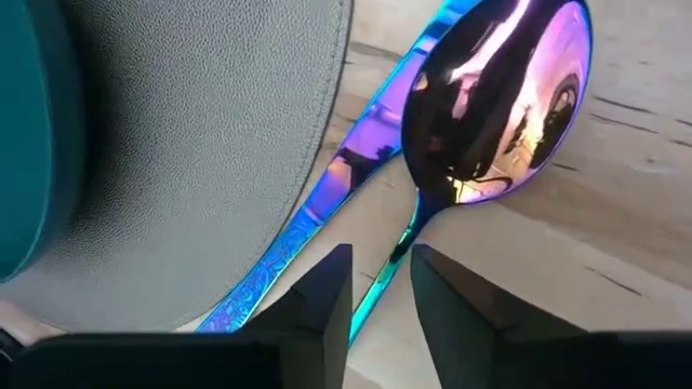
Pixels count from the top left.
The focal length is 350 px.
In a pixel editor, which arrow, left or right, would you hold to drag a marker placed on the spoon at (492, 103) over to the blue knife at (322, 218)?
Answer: Left
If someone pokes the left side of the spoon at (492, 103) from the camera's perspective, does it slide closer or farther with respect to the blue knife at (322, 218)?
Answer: Farther
